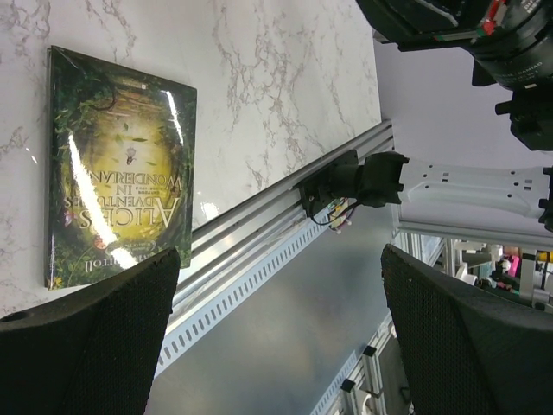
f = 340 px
Give the depth of the spot at pixel (x=60, y=69) relative to the camera. Give it in centimeters. Digits only.
29.3
What's the camera's distance to the spot at pixel (x=332, y=353) in centimeters? Digits only.
72.4
Can you tell me which is farther away, the spot at pixel (x=228, y=113) or the spot at pixel (x=55, y=360)?
spot at pixel (x=228, y=113)
What's the distance to the spot at pixel (x=510, y=266) from the camera position in centimeters? Digits only.
126.4
How far from the spot at pixel (x=332, y=353) is the spot at pixel (x=60, y=69) in centimeters? Digits only.
68.1
At what distance from the camera does the spot at pixel (x=391, y=394) appear in centimeters? Digits only.
98.0
